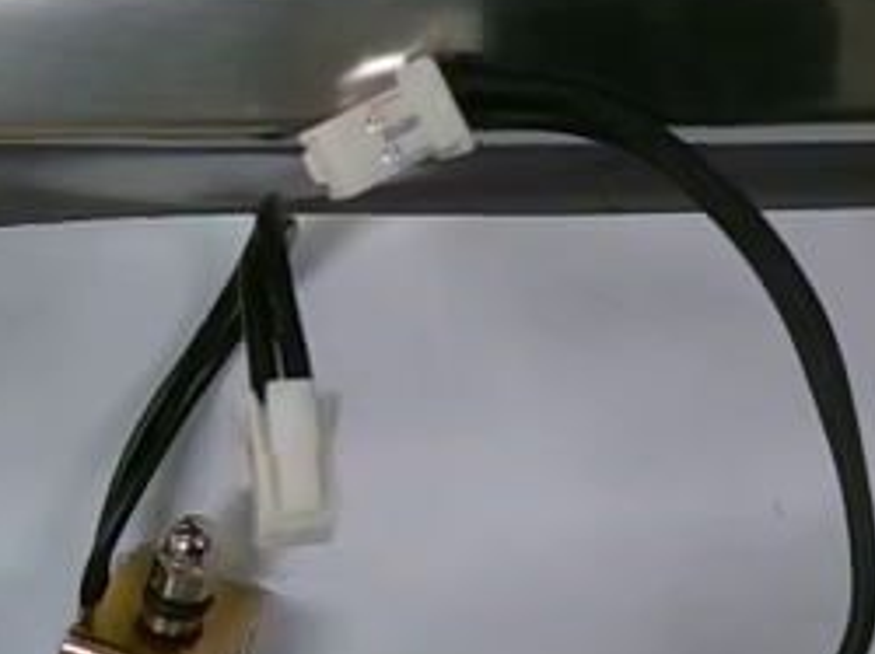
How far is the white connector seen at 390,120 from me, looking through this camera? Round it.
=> 9cm
